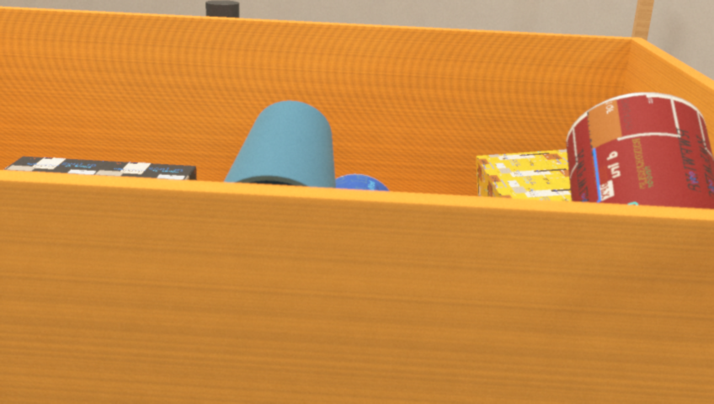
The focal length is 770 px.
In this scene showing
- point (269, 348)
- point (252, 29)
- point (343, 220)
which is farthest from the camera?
point (252, 29)

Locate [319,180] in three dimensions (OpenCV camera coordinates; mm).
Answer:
(-19, -11, 382)

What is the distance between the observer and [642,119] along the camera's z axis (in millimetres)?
391

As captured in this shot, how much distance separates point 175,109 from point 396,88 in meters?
0.195

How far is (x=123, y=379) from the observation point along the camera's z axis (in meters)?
0.311

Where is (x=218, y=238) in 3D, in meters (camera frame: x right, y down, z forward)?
(-0.052, 0.014, 0.285)

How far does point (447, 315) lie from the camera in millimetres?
292

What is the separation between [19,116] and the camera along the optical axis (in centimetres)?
68.2

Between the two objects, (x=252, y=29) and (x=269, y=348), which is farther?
(x=252, y=29)

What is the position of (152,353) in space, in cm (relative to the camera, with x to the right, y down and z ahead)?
(-8.1, 6.0, 30.5)

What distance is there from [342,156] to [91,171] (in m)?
0.222

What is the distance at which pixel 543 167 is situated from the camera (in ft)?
1.813

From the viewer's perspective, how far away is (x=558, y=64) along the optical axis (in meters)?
0.641

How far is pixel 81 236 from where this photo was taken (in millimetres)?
287

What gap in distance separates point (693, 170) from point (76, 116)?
0.518 m

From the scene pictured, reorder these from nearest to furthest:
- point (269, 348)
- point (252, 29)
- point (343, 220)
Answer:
point (343, 220), point (269, 348), point (252, 29)

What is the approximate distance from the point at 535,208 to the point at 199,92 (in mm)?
450

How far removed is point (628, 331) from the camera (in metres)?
0.291

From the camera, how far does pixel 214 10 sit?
2.209 ft

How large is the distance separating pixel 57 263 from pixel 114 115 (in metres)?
0.411

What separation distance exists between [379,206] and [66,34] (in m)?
0.477

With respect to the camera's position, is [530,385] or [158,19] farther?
[158,19]
